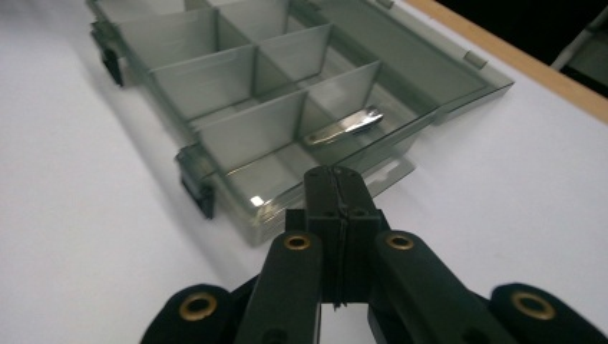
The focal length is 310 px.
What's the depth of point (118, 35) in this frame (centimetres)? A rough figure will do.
17 cm
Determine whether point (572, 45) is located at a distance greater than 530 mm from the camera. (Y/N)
Y
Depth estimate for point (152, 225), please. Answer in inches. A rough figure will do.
6 in
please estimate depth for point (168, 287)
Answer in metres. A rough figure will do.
0.14 m
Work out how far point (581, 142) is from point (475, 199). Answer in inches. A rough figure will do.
5 in
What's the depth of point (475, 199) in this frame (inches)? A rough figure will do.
8 in
